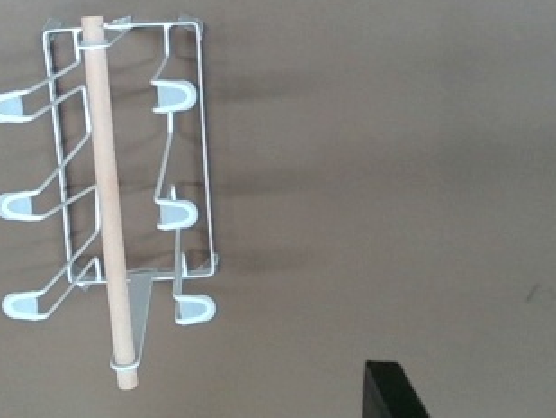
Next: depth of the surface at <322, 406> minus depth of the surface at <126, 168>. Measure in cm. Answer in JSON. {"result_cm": 9.5}
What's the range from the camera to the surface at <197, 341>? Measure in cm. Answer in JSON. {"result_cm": 67.0}
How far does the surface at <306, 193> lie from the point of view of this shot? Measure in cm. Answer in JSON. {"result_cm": 63.6}
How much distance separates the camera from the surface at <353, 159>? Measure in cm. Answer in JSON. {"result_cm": 63.1}
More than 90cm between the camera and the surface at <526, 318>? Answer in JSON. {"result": false}
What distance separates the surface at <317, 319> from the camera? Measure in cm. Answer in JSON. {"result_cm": 67.6}
